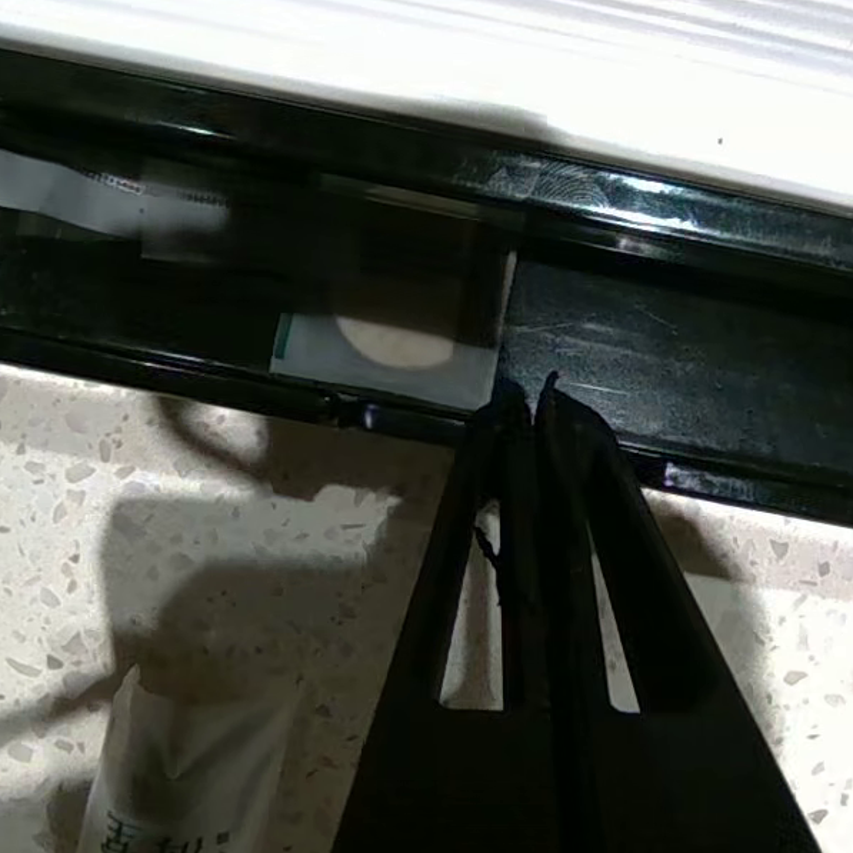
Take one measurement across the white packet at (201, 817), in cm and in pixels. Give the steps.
Physical span: about 3.1 cm
Opposite edges: (90, 790), (262, 832)
Apparent span = sqrt((262 - 90)^2 + (832 - 790)^2) = 177 px
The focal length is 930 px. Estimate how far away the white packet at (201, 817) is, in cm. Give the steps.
Distance = focal length * physical span / apparent span = 930 * 3.1 / 177 = 16.3 cm
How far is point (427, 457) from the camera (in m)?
0.17
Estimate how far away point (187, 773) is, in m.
0.16
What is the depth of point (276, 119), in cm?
11.1
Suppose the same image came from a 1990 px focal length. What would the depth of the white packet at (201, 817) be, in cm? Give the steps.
Distance = focal length * physical span / apparent span = 1990 * 3.1 / 177 = 34.9 cm
